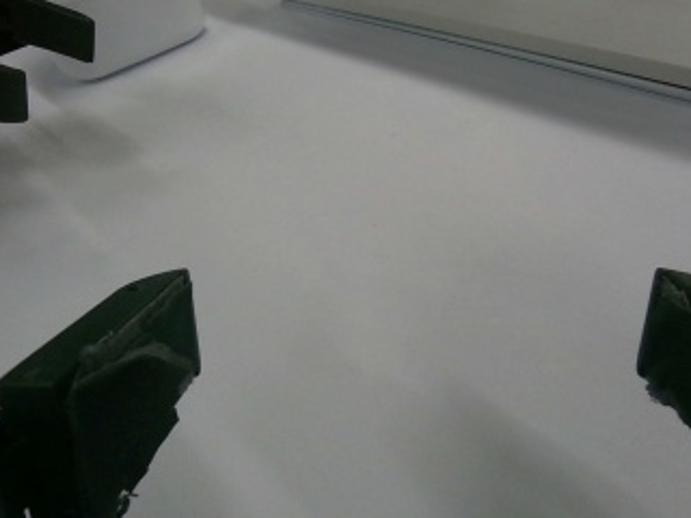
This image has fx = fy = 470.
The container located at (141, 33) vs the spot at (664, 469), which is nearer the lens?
spot at (664, 469)
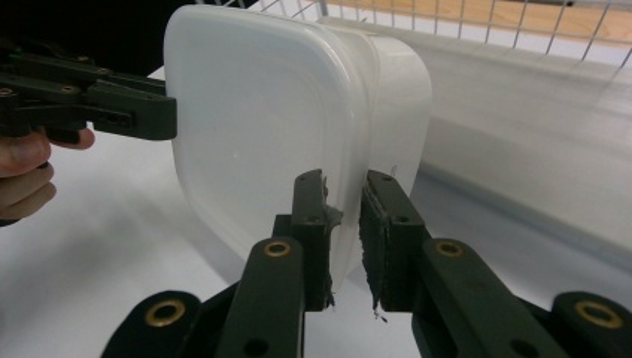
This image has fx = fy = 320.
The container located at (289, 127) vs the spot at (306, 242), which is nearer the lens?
spot at (306, 242)
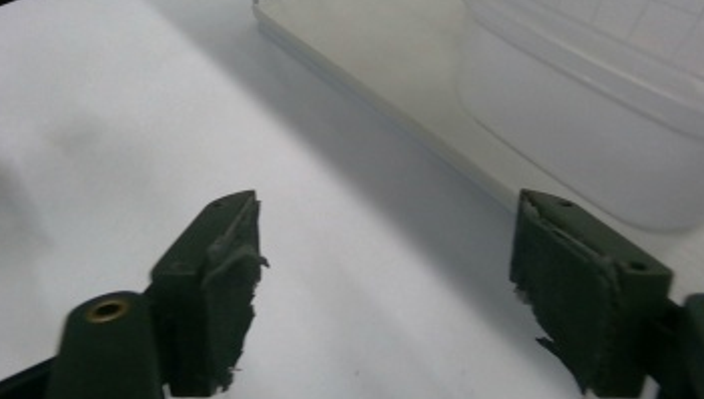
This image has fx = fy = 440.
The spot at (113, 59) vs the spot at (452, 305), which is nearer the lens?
spot at (452, 305)
